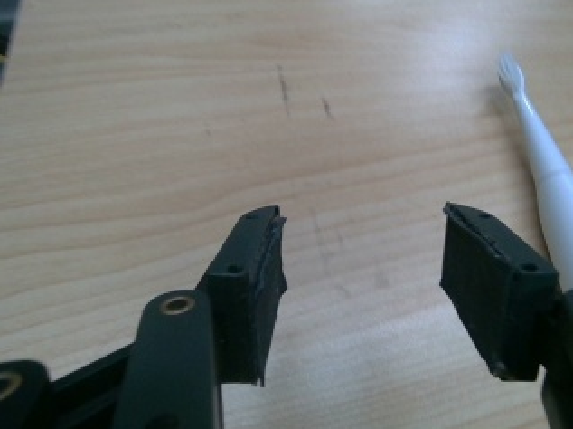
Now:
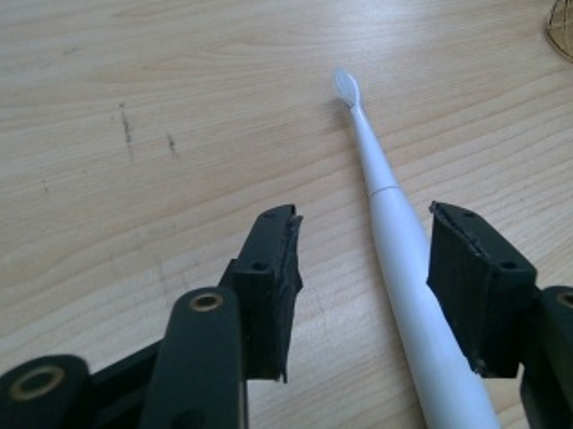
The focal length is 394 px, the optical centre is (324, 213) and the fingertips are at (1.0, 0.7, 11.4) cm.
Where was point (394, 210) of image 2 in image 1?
[571, 196]
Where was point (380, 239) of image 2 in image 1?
[551, 224]
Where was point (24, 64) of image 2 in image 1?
[193, 23]
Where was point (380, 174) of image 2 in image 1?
[552, 159]
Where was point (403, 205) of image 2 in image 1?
out of view
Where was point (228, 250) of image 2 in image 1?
[382, 214]
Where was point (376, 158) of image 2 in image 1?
[546, 143]
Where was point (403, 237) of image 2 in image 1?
out of view
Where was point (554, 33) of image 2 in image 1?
out of view
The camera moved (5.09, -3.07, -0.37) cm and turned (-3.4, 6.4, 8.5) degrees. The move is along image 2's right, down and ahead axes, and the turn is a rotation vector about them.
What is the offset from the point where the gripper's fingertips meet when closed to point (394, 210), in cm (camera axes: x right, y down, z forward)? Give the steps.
Same point in image 1: (571, 196)
Lens distortion: small
Corrected for the turn = (571, 196) rotated by (3.4, -6.4, -8.5) degrees = (509, 143)
Parallax in x = 509 - 394 = 115 px
Pixels from centre = 509 - 324 = 185 px
Depth = (focal length * move right - pixels from centre * move ahead) / parallax = (394 * 5.09 - 185 * (-0.37)) / 115 = (2005.46 - (-68.45)) / 115 = 2073.91 / 115 = 18.0 cm
Right of the camera = (x - centre x) * depth / focal length = (394 - 324) * 18.0 / 394 = 3.2 cm
Down from the camera = (y - centre y) * depth / focal length = (210 - 213) * 18.0 / 394 = -0.1 cm
From the fingertips = (right, down, depth) - fingertips = (3.2, -0.1, 18.0) - (1.0, 0.7, 11.4) = (2.2, -0.8, 6.6) cm
Is that point where the fingertips would close? no
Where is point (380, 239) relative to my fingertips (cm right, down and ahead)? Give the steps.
Same point in image 1: (551, 224)
Lens distortion: small
Corrected for the turn = (551, 224) rotated by (3.4, -6.4, -8.5) degrees = (494, 172)
Parallax in x = 494 - 380 = 114 px
Pixels from centre = 494 - 324 = 170 px
Depth = (focal length * move right - pixels from centre * move ahead) / parallax = (394 * 5.09 - 170 * (-0.37)) / 114 = (2005.46 - (-62.9)) / 114 = 2068.36 / 114 = 18.1 cm
Right of the camera = (x - centre x) * depth / focal length = (380 - 324) * 18.1 / 394 = 2.6 cm
Down from the camera = (y - centre y) * depth / focal length = (239 - 213) * 18.1 / 394 = 1.2 cm
From the fingertips = (right, down, depth) - fingertips = (2.6, 1.2, 18.1) - (1.0, 0.7, 11.4) = (1.6, 0.5, 6.7) cm
Is that point where the fingertips would close? no
